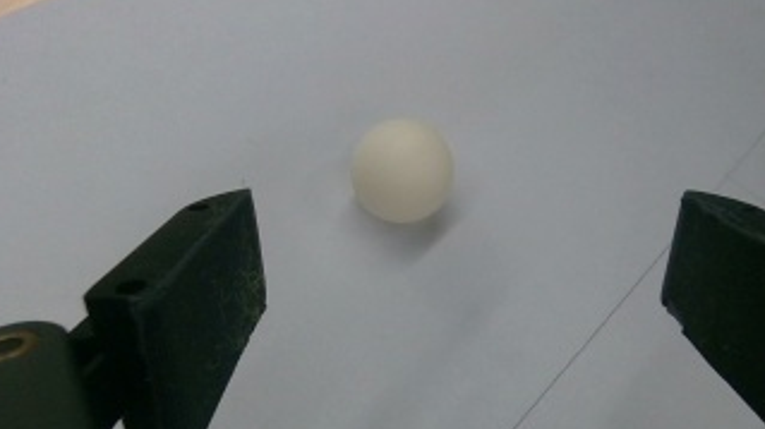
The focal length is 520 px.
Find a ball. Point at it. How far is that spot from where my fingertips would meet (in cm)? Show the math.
Where the fingertips would meet: pixel (454, 243), depth ~ 10.8 cm
Ball: pixel (399, 173), depth ~ 18.5 cm
Forward = object depth - fingertip depth = 18.5 - 10.8 = 7.7 cm
Right of the fingertips ~ -1.6 cm
Down from the fingertips ~ -2.8 cm
Distance = sqrt(forward**2 + right**2 + down**2) = sqrt(7.7**2 + (-1.6)**2 + (-2.8)**2) = 8.3 cm
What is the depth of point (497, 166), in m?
0.23
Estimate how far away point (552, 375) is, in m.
0.19
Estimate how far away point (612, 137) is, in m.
0.25
